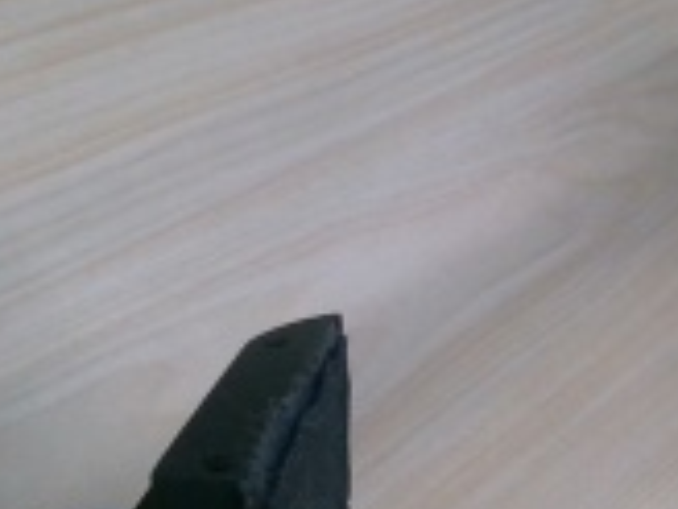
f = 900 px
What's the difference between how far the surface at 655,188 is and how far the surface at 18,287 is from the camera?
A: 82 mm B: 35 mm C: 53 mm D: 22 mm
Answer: C
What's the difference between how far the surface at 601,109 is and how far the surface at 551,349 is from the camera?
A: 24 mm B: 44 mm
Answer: B
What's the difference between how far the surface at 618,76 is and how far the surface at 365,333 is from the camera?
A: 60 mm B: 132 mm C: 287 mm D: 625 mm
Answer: A
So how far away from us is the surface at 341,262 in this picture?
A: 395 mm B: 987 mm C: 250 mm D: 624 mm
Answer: C
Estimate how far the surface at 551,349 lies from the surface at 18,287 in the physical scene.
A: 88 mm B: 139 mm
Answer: B
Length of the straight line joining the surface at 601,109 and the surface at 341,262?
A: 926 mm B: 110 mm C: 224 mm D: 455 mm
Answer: B
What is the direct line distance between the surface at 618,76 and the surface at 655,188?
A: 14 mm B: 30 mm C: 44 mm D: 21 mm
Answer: C
